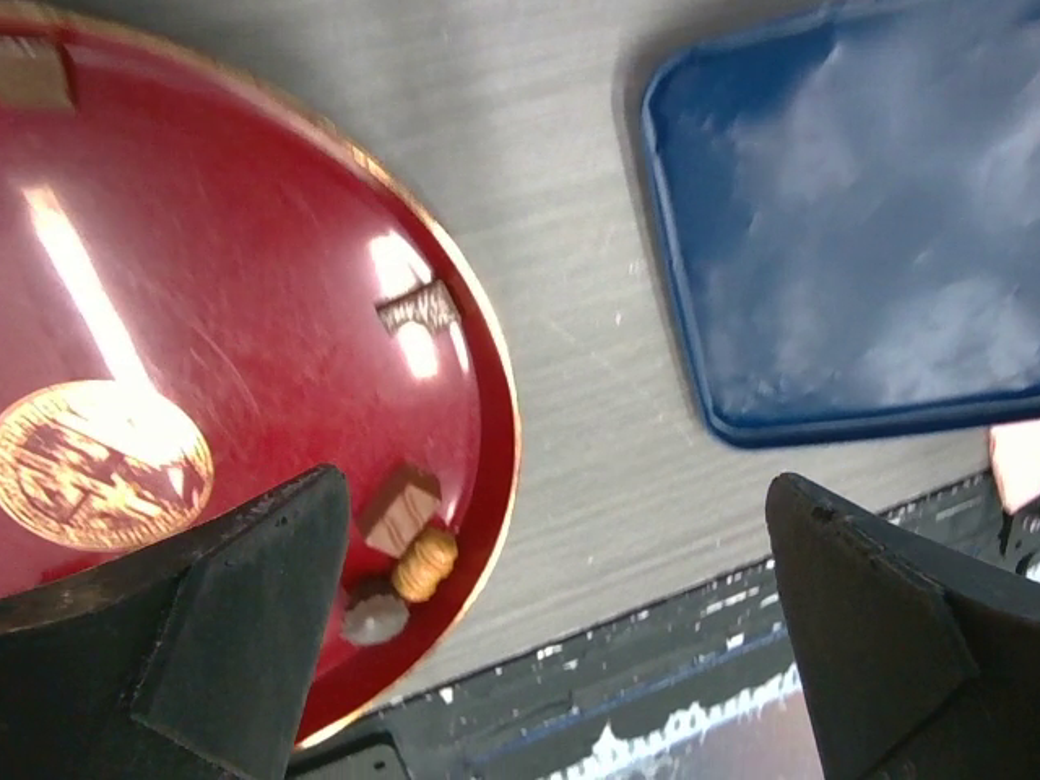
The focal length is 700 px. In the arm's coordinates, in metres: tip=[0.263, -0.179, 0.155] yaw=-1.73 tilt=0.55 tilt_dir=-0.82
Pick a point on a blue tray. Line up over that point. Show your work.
Blue tray: at (928, 161)
Spot straight below the gripper: (434, 300)
Error right in the image ≈ 0.184 m
Error up in the image ≈ 0.046 m
Image right, in the arm's axes = (cos(yaw), sin(yaw)) = (cos(-1.73), sin(-1.73)) = (-0.159, -0.987)
Image up, in the arm's axes = (-sin(yaw), cos(yaw)) = (0.987, -0.159)
Move = error right × image right + error up × image up = 0.184 × (-0.159, -0.987) + 0.046 × (0.987, -0.159) = (0.016, -0.189) m
Goal = tip + move = (0.263, -0.179) + (0.016, -0.189) = (0.279, -0.368) m
Length of the move = √(0.016² + (-0.189)²) = 0.190 m
Lined up before the move (within 0.02 m)? 0.190 ≥ 0.02, so no
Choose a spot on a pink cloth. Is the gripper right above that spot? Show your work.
Pink cloth: at (1034, 447)
Spot straight below the gripper: (434, 300)
Error right in the image ≈ 0.368 m
Error up in the image ≈ -0.138 m
Image right, in the arm's axes = (cos(yaw), sin(yaw)) = (cos(-1.73), sin(-1.73)) = (-0.159, -0.987)
Image up, in the arm's axes = (-sin(yaw), cos(yaw)) = (0.987, -0.159)
Move = error right × image right + error up × image up = 0.368 × (-0.159, -0.987) + (-0.138) × (0.987, -0.159) = (-0.195, -0.341) m
Goal = tip + move = (0.263, -0.179) + (-0.195, -0.341) = (0.068, -0.520) m
Length of the move = √((-0.195)² + (-0.341)²) = 0.393 m
Lined up (within 0.02 m)? 0.393 ≥ 0.02, so no
